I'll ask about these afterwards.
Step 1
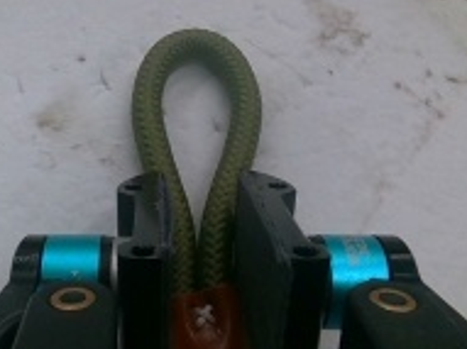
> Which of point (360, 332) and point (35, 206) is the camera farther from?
Point (35, 206)
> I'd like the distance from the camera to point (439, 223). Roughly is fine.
Around 12 cm
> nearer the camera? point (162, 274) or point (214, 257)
Point (162, 274)
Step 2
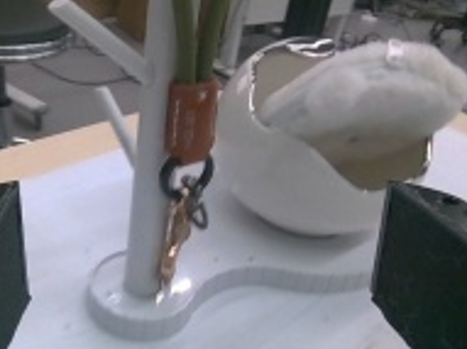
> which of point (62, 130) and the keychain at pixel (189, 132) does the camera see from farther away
Point (62, 130)
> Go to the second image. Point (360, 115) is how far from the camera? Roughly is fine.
Around 28 cm
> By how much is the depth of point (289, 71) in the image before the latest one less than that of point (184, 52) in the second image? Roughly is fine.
7 cm
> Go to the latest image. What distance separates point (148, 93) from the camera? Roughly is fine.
Around 22 cm
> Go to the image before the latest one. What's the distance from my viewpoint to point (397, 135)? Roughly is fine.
Around 13 cm
